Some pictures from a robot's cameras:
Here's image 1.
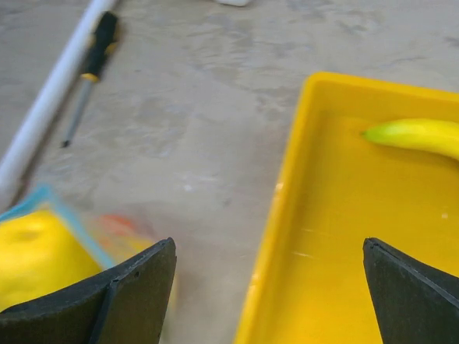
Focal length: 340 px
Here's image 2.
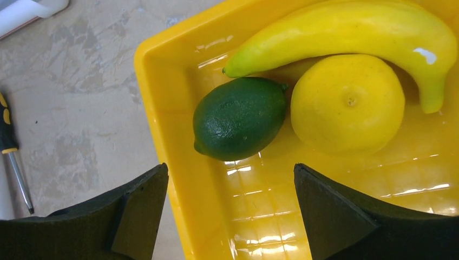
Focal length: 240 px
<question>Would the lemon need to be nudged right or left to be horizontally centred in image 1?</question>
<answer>Right.</answer>
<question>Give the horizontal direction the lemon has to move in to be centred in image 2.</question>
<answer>Left.</answer>
